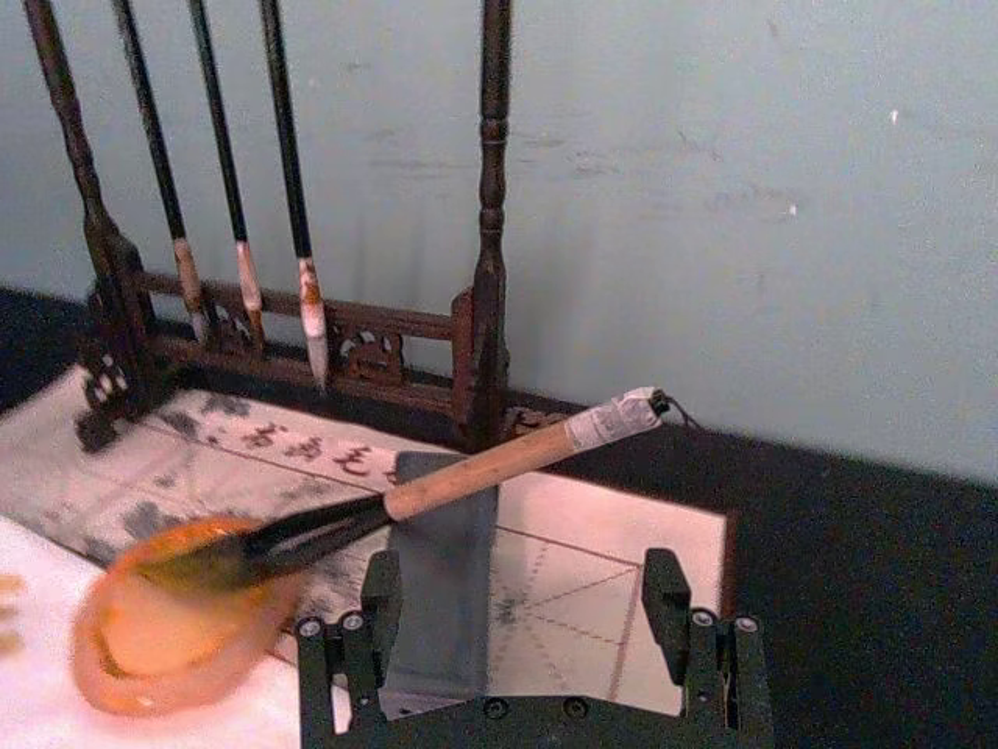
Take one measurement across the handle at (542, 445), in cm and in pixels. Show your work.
Real span ≈ 11.5 cm
Edges: (385, 503), (662, 402)
Span in the image = √((662 − 385)² + (503 − 402)²) = 295 px
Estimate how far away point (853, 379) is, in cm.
38.3
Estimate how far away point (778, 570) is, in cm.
31.9
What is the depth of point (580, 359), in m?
0.45
